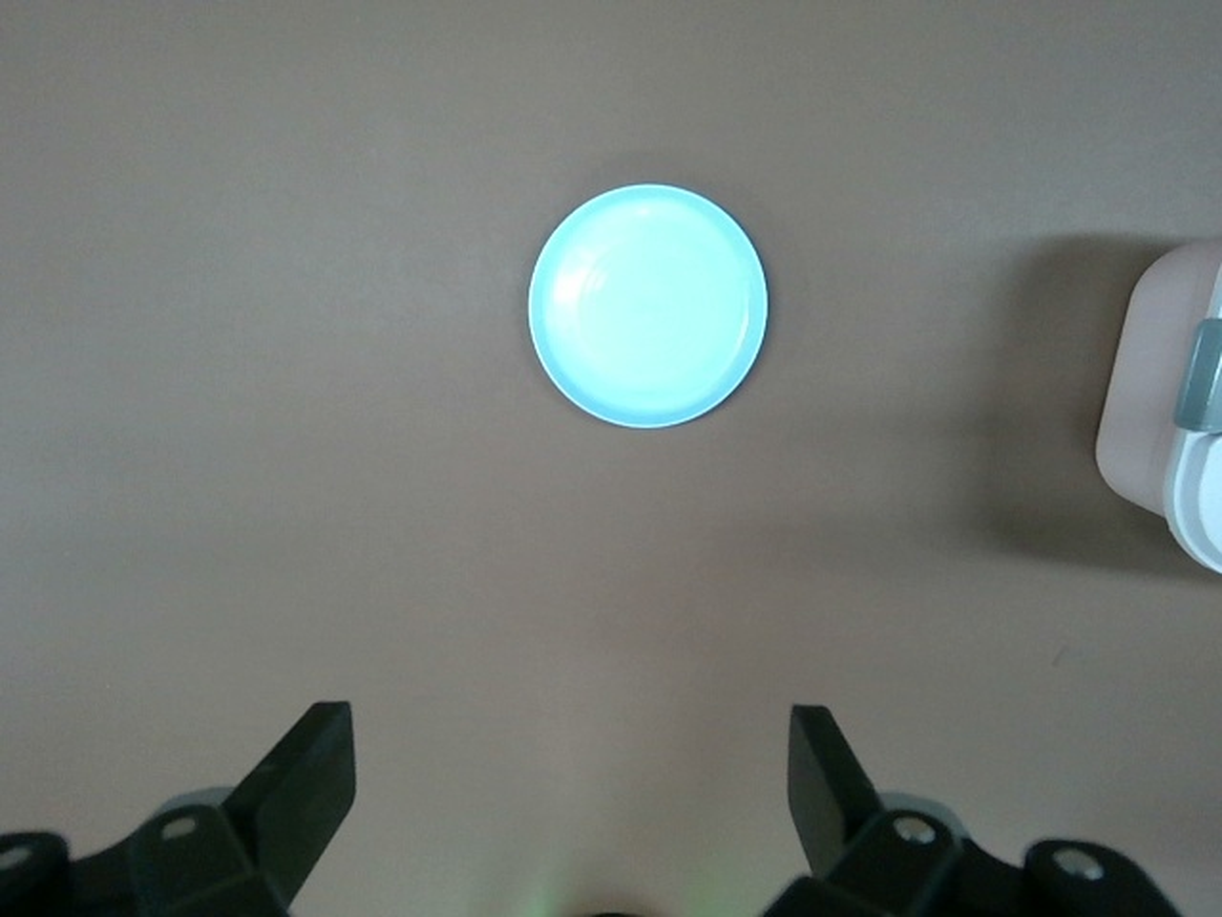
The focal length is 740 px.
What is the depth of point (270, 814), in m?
0.117
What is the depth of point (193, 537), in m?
0.662
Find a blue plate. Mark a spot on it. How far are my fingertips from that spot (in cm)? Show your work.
Where the fingertips would meet: at (570, 746), depth ≈ 16.4 cm
Blue plate: at (646, 285), depth ≈ 58.2 cm
Forward = object depth - fingertip depth = 58.2 - 16.4 = 41.8 cm
Right of the fingertips ≈ 3.3 cm
Down from the fingertips ≈ -20.4 cm
Total distance = sqrt(forward^2 + right^2 + down^2) = sqrt(41.8^2 + 3.3^2 + (-20.4)^2) = 46.6 cm
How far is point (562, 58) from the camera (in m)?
0.565
